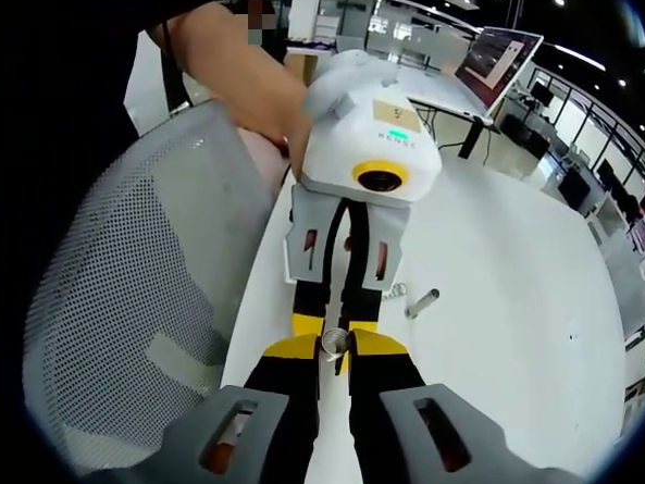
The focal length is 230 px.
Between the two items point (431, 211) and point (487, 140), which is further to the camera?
point (487, 140)

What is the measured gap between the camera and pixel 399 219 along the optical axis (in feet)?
0.513

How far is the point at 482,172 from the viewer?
0.488 metres

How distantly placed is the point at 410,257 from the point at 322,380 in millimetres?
195

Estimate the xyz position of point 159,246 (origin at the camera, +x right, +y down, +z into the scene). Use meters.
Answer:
(-0.142, 0.005, 0.164)

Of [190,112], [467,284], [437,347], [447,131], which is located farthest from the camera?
[447,131]

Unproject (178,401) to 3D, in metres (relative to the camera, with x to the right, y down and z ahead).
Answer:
(-0.145, 0.162, 0.155)

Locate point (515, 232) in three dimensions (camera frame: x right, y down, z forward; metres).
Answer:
(0.410, -0.016, 0.365)

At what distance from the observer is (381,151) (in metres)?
0.093

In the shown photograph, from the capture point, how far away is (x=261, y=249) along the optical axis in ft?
0.926

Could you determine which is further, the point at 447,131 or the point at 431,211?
the point at 447,131

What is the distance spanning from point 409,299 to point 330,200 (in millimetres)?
180

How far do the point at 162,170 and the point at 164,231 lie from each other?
0.055 m

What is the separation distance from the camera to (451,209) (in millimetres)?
374

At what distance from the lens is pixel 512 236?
356 mm

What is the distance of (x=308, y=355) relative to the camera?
8.8cm

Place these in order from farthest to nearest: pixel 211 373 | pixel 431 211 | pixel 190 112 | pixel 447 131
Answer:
pixel 447 131, pixel 431 211, pixel 211 373, pixel 190 112

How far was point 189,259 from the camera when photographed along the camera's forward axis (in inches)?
7.79

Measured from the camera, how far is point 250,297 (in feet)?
0.798

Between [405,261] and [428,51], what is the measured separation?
17.200 feet

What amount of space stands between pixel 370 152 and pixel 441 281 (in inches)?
9.92

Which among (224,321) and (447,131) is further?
(447,131)

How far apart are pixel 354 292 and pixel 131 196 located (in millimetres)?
190
